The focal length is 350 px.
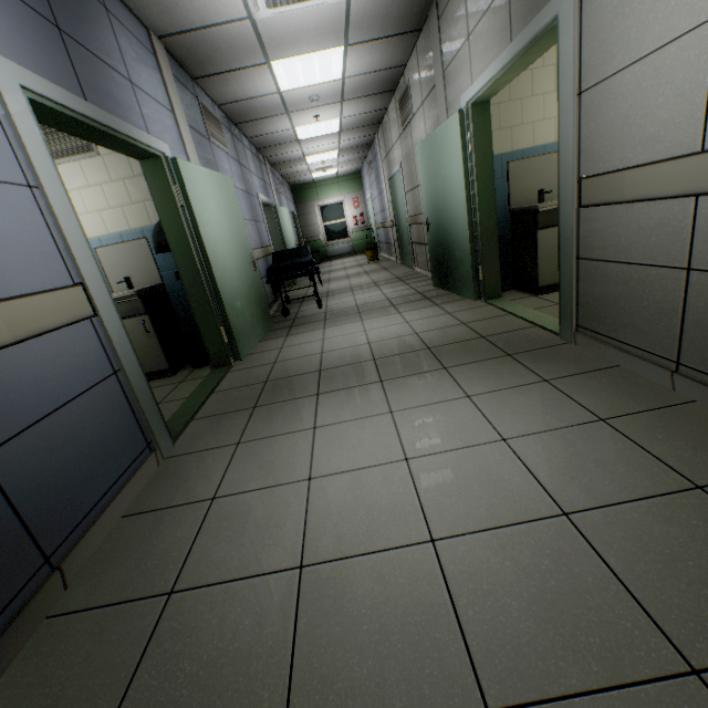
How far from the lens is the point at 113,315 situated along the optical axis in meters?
2.05

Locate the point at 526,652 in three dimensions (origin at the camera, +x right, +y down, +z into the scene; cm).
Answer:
(46, 79, 94)

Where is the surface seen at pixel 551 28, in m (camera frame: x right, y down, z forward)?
(1.25, -2.07, 2.25)

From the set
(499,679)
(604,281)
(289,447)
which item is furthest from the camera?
(604,281)

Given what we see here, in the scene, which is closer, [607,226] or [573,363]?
[607,226]

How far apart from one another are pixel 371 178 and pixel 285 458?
39.4 feet

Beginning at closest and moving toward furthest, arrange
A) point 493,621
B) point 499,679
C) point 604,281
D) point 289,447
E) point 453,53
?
point 499,679 → point 493,621 → point 289,447 → point 604,281 → point 453,53

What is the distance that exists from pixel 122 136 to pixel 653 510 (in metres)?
3.73

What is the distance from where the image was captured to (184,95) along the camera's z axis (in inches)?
162

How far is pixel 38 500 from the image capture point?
4.66 feet

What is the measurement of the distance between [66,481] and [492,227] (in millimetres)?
4213

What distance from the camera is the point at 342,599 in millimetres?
1177

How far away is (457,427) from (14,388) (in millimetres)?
2025

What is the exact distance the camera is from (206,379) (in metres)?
3.51

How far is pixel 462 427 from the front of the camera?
1952 millimetres

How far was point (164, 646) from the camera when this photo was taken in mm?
1146

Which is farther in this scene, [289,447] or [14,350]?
[289,447]

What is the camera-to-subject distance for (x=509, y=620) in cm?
102

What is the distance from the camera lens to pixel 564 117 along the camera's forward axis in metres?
2.26

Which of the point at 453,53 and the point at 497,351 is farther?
the point at 453,53

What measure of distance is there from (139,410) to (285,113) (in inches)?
250

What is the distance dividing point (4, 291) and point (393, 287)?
18.3 ft

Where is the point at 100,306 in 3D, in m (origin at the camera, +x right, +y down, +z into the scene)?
(-1.40, -0.26, 1.96)
